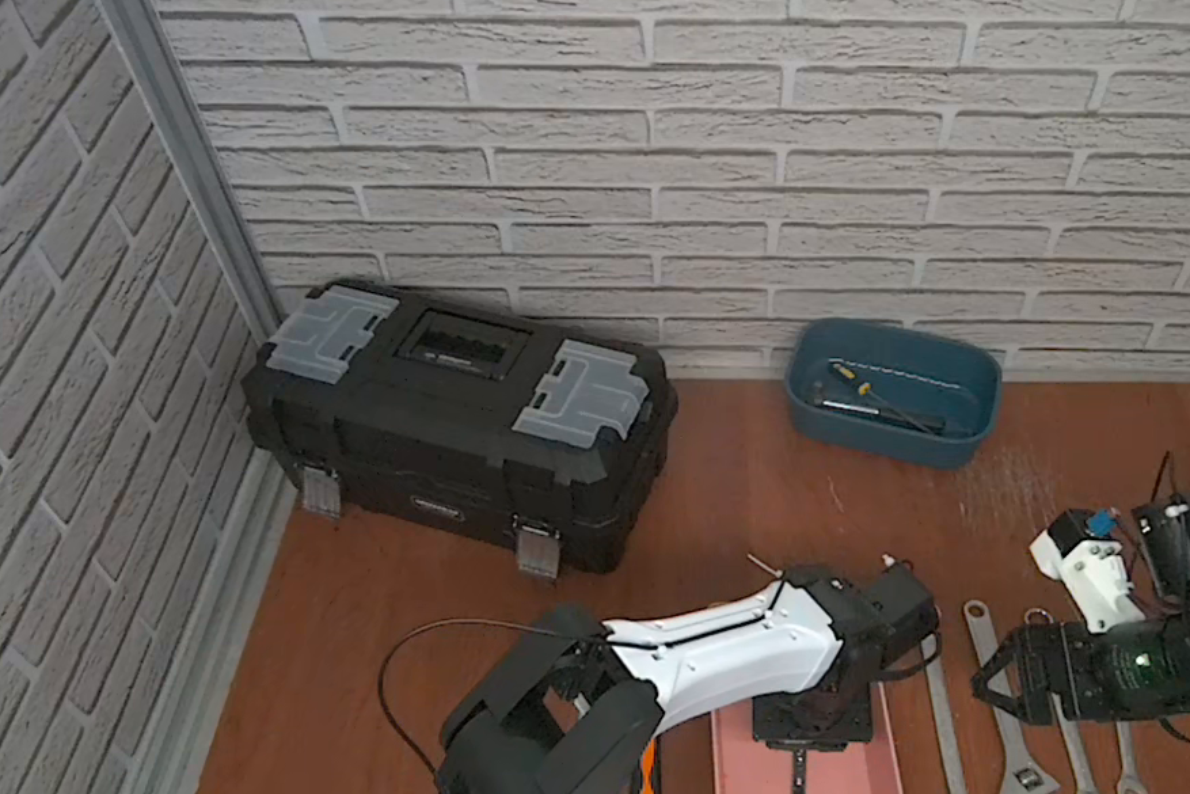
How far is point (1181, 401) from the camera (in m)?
1.224
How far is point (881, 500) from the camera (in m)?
1.114
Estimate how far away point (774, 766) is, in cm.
91.1
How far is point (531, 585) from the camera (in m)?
1.031
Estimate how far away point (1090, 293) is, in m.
1.180
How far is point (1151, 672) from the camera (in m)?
0.618
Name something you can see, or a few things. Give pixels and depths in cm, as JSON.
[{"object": "teal plastic bin", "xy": [908, 391], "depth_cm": 121.4}, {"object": "black plastic toolbox", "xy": [590, 424], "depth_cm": 93.8}, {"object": "screwdriver in teal bin", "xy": [867, 388], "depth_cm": 120.3}]
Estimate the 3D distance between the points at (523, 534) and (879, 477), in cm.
41.5
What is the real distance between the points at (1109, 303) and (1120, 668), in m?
0.679
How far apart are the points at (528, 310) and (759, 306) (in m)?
0.281
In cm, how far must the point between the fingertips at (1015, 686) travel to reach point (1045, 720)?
9.3
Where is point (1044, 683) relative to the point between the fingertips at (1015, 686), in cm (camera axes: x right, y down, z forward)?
-0.9, -2.2, -9.2
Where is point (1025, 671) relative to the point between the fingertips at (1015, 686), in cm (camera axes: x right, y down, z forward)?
-2.1, -3.0, -9.0
